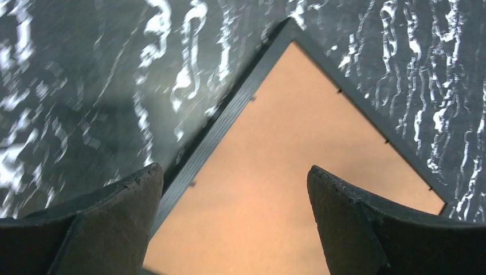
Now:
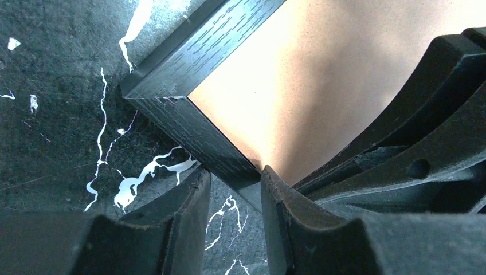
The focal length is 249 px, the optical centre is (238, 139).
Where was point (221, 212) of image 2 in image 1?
out of view
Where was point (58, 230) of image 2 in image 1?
on the gripper
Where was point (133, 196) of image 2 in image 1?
out of view
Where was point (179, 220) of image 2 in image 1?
on the gripper
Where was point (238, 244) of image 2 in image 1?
out of view
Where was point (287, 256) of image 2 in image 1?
on the gripper
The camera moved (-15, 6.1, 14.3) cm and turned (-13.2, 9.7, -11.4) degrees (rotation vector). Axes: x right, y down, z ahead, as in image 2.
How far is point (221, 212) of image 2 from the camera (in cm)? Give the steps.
In image 1: out of view, so can't triangulate
Depth by eye ~ 18.2 cm
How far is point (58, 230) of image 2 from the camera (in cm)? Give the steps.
In image 1: it moves with the camera, so can't triangulate
Depth by eye ~ 3.2 cm
